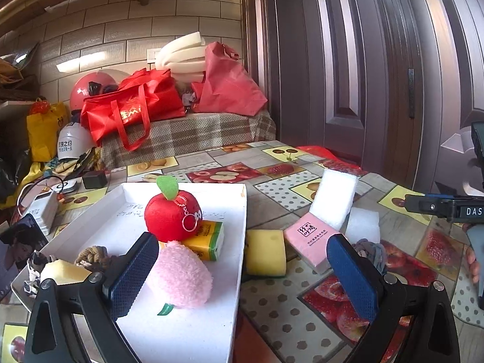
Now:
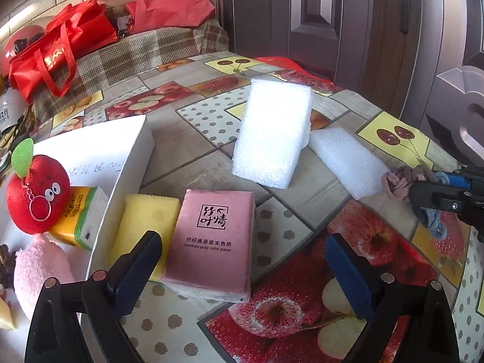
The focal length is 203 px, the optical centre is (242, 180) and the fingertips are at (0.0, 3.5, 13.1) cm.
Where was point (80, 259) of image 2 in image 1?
[206, 263]
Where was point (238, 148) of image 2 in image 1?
[311, 210]
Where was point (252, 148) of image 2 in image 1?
[319, 209]
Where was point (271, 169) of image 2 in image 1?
[331, 221]
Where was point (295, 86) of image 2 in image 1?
[343, 176]
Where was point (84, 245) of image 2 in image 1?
[213, 255]
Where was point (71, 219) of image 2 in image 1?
[203, 237]
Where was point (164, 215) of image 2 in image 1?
[278, 237]
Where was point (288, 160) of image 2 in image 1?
[340, 216]
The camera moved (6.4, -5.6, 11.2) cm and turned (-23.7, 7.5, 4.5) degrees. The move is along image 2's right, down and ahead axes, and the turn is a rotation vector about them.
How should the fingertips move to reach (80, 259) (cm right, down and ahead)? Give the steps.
Match in image 1: (206, 263)
Lens distortion: too large to triangulate
Depth by eye ≈ 11.8 cm
Right of the camera ≈ -13.5 cm
Down from the camera ≈ 6.5 cm
From the fingertips = (right, down, depth) − fingertips = (-13.5, 6.5, 11.8) − (0.0, 3.5, 13.1) = (-13.5, 3.0, -1.3) cm
Between the fingers? no
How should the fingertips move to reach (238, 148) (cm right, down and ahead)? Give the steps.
Match in image 1: (311, 210)
Lens distortion: too large to triangulate
Depth by eye ≈ 16.9 cm
Right of the camera = (x − centre x) × depth / focal length = (238 − 242) × 16.9 / 203 = -0.3 cm
Down from the camera = (y − centre y) × depth / focal length = (148 − 180) × 16.9 / 203 = -2.7 cm
From the fingertips = (right, down, depth) − fingertips = (-0.3, -2.7, 16.9) − (0.0, 3.5, 13.1) = (-0.3, -6.2, 3.8) cm
Between the fingers? no
